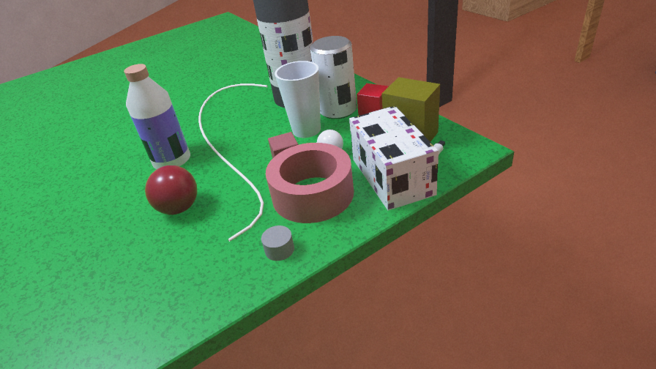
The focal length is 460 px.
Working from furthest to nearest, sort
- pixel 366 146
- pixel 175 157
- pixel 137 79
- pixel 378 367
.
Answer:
pixel 378 367, pixel 175 157, pixel 137 79, pixel 366 146

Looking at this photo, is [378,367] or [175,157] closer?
[175,157]

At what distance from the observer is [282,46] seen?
0.750 meters

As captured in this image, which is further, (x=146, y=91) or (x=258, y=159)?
(x=258, y=159)

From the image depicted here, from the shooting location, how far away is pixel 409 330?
1.242 m

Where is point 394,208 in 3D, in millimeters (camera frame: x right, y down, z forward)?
(85, 30, 584)

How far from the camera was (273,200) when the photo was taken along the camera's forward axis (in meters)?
0.596

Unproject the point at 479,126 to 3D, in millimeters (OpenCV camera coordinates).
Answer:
(656, -251, 1969)

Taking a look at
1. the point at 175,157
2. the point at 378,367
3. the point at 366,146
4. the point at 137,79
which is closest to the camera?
the point at 366,146

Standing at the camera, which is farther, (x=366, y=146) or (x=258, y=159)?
(x=258, y=159)

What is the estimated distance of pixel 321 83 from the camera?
0.737m

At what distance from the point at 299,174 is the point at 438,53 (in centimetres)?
150.4

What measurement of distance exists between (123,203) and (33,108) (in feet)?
1.532

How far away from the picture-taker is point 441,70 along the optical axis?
2012mm

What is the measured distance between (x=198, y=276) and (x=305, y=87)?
313 millimetres

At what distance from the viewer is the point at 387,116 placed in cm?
62.5

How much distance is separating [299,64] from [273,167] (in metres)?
0.203

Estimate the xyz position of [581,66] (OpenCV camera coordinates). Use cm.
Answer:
(126.5, -58.6, 227.4)

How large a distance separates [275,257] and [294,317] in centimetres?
83.8

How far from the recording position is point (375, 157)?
56.9 centimetres

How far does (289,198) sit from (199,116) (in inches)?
14.07

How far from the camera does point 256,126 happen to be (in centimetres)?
78.8

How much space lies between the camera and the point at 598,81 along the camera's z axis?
7.039ft
